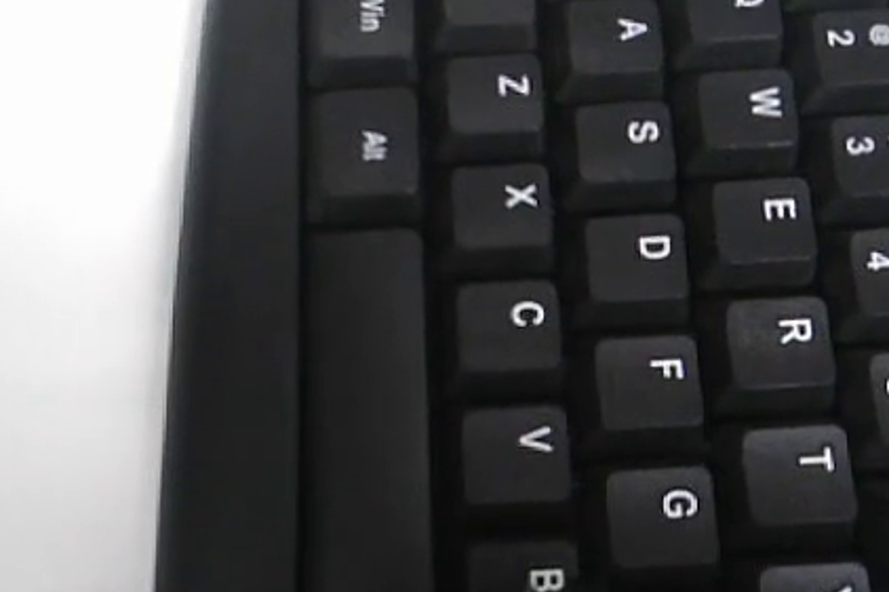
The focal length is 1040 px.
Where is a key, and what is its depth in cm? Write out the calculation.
Location: (357, 17)
Endpoints: (304, 26), (413, 20)
Size in the image = sqrt((413 - 304)^2 + (26 - 20)^2) = 109 px
Physical size: about 1.7 cm
Distance = focal length * physical size / size in the image = 1040 * 1.7 / 109 = 16.2 cm
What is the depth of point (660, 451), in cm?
14.3
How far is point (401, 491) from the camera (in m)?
0.140
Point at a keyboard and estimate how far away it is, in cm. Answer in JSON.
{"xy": [713, 287], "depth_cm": 15.1}
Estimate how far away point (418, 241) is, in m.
0.150
